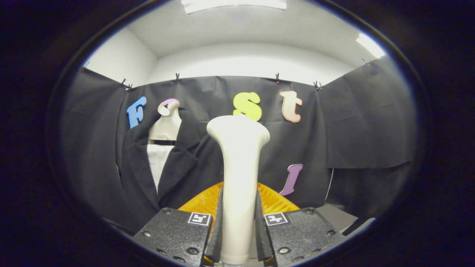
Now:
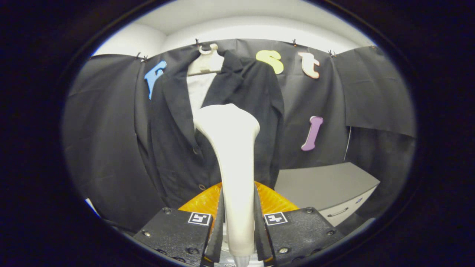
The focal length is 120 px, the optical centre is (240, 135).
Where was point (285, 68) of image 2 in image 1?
[264, 113]
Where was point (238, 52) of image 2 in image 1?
[215, 95]
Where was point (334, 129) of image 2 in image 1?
[316, 173]
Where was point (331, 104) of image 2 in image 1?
[313, 147]
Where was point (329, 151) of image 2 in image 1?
[311, 194]
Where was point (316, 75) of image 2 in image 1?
[297, 118]
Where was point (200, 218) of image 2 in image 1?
on the gripper
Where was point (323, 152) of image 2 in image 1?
[303, 196]
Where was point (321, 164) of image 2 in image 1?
hidden
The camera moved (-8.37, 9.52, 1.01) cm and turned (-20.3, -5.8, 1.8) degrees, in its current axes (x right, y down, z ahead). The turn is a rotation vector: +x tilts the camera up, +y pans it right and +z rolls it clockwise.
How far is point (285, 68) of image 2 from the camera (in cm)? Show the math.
In image 1: (264, 113)
Lens distortion: too large to triangulate
Depth by eye ≈ 65.6 cm
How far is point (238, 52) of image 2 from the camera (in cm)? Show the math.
In image 1: (215, 95)
Lens distortion: too large to triangulate
Depth by eye ≈ 61.9 cm
